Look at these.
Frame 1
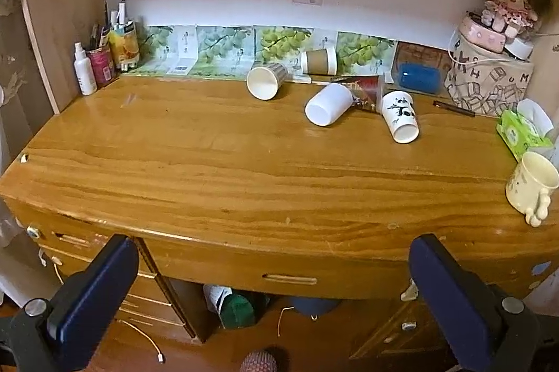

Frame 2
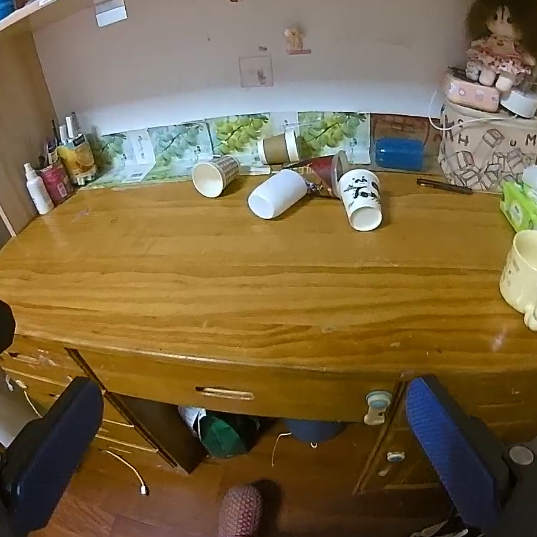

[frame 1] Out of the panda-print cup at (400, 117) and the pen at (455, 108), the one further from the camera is the pen.
